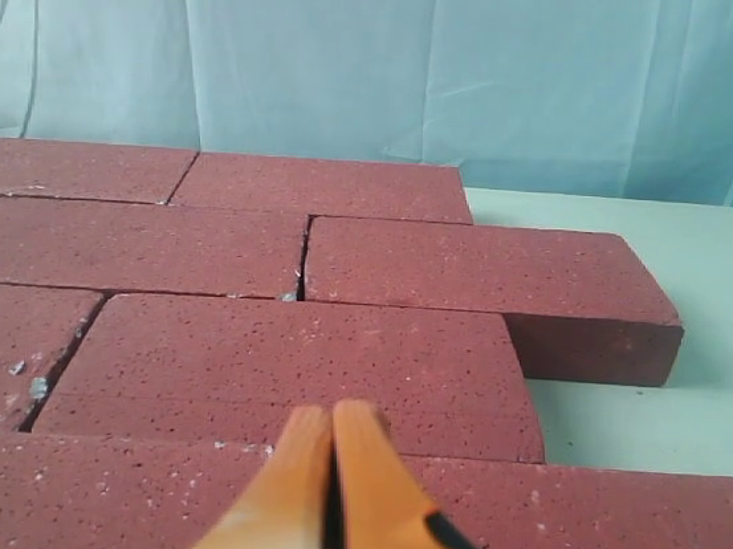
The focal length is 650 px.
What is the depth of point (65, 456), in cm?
28.4
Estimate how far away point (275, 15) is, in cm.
64.4
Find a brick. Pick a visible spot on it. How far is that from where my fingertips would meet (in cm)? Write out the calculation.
Where the fingertips would meet: at (335, 452), depth ≈ 12.0 cm
Brick: at (589, 316), depth ≈ 39.8 cm
Forward = object depth − fingertip depth = 39.8 − 12.0 = 27.8 cm
Right of the fingertips ≈ 15.2 cm
Down from the fingertips ≈ -0.9 cm
Total distance = √(forward² + right² + down²) = √(27.8² + 15.2² + (-0.9)²) = 31.7 cm
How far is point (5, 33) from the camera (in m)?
0.69
